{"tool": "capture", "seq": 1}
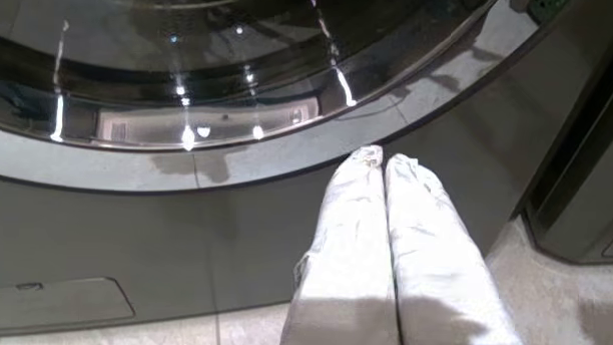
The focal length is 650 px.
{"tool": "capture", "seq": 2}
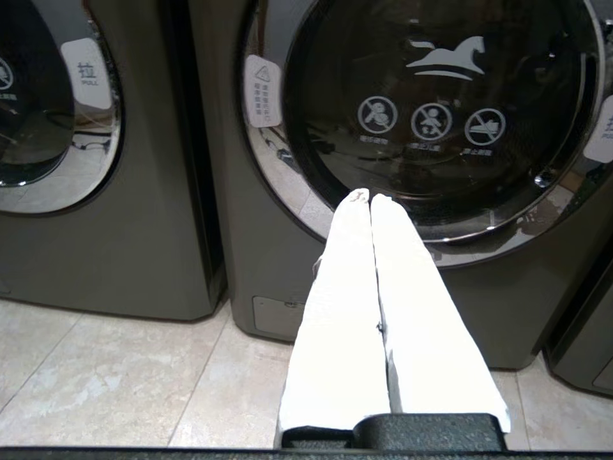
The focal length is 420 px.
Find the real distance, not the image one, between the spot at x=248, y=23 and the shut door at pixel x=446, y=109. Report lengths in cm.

28.3 cm

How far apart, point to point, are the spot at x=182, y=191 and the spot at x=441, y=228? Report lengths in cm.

I'd say 46.2 cm.

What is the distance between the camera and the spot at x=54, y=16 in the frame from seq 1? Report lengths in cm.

Close to 39.2 cm.

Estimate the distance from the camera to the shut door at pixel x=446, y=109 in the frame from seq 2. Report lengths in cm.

Depth: 56.1 cm.

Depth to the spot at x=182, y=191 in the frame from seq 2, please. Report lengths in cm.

Depth: 77.3 cm.

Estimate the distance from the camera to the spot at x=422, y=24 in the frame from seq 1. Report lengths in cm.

Roughly 43.6 cm from the viewpoint.

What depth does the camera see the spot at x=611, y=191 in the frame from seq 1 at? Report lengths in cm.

Roughly 68.0 cm from the viewpoint.

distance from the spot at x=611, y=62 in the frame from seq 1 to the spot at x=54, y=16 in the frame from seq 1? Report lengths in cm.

It comes to 46.1 cm.

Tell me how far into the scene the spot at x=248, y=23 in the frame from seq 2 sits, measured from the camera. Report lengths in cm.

The depth is 54.2 cm.

